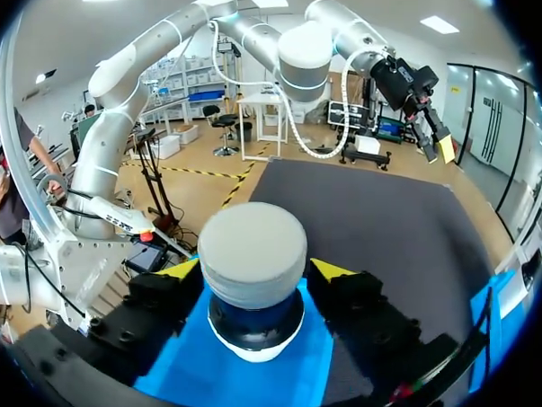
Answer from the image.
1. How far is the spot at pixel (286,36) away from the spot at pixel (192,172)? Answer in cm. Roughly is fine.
202 cm
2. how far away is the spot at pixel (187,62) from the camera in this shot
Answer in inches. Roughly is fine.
123 in
